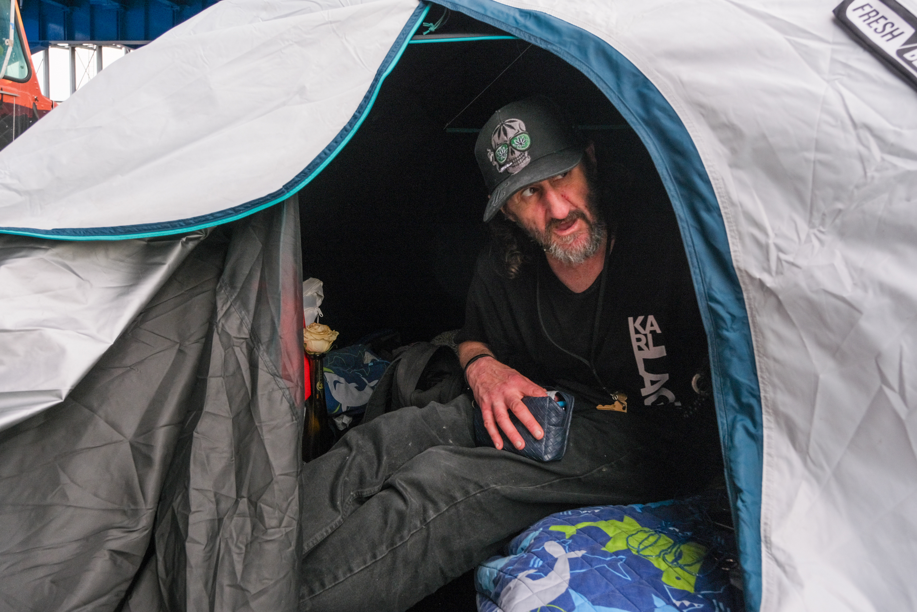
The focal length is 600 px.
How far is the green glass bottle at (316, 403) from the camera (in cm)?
153.0
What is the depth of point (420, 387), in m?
1.521
